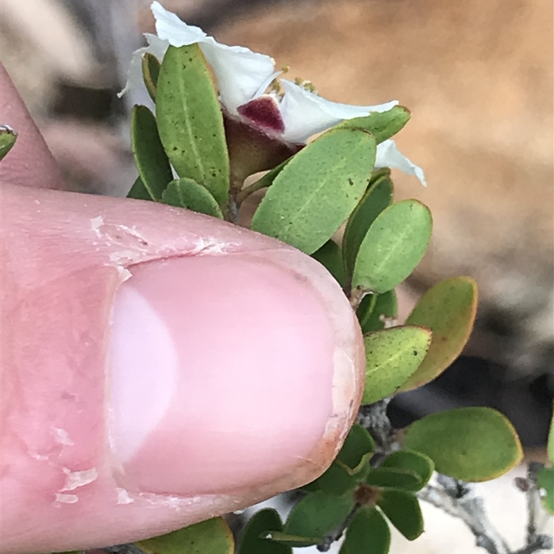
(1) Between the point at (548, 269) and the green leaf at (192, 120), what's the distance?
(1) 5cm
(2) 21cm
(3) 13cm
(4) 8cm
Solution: 1
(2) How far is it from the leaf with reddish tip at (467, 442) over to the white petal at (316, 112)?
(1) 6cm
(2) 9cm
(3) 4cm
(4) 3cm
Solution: 4
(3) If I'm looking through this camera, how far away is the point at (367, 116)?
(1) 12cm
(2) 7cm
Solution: 2
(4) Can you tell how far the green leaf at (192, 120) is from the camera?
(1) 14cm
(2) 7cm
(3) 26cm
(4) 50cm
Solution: 2
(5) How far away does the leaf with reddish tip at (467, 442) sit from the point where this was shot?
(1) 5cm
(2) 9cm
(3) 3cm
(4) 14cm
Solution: 2
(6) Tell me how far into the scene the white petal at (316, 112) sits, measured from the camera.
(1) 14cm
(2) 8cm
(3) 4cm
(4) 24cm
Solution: 2
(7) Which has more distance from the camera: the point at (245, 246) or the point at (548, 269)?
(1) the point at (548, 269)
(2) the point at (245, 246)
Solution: 1
